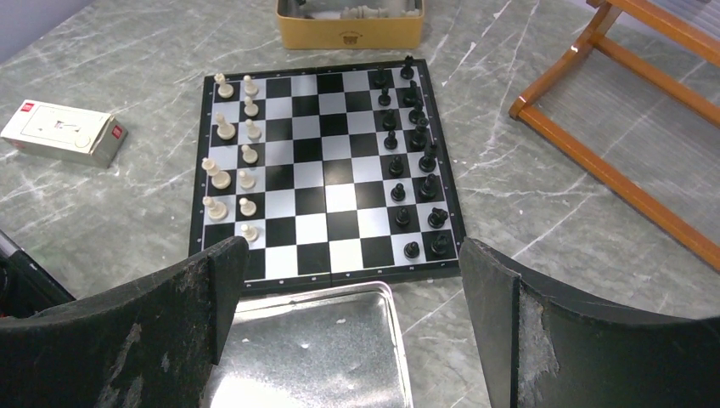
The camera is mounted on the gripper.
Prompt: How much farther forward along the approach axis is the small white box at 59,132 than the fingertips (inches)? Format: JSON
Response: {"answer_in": 9.4}

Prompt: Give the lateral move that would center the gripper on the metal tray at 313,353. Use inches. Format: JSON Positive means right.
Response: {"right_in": -1.7}

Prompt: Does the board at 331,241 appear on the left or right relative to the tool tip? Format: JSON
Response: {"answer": "left"}

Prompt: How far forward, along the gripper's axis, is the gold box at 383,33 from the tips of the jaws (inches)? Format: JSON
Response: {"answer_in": 15.6}

